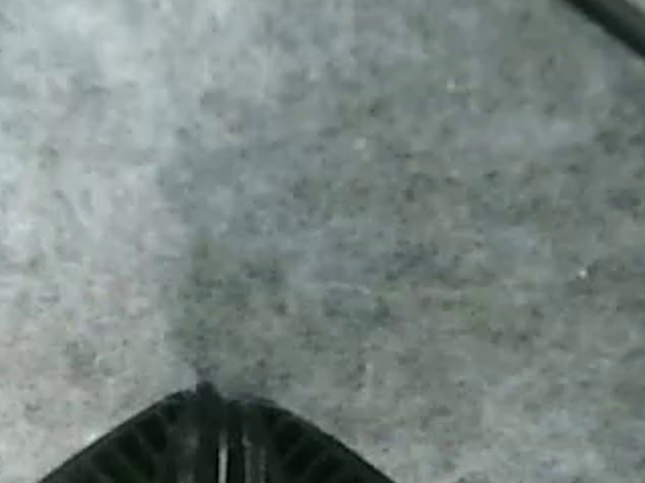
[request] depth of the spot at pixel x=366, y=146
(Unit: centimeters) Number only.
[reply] 10.4
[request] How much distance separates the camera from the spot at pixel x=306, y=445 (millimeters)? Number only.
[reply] 110
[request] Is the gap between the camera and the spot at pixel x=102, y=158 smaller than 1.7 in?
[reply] no
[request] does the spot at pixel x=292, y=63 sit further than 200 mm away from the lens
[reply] no
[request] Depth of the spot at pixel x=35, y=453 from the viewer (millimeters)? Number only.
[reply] 128
